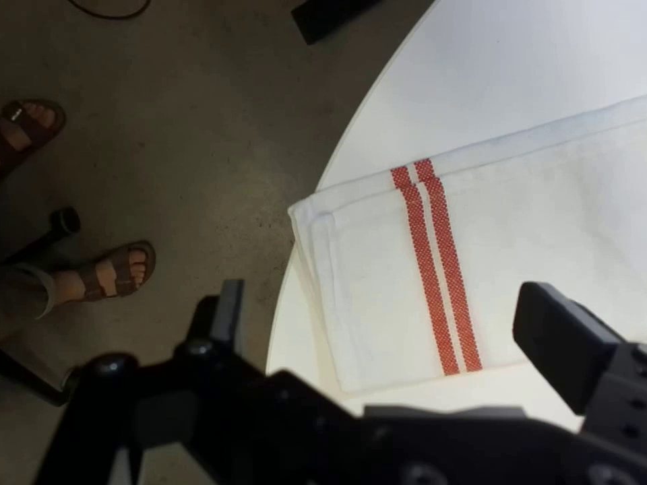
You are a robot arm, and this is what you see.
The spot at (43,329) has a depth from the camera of 125.6cm.
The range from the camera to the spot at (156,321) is 121.1cm.
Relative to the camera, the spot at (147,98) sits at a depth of 108.6cm.
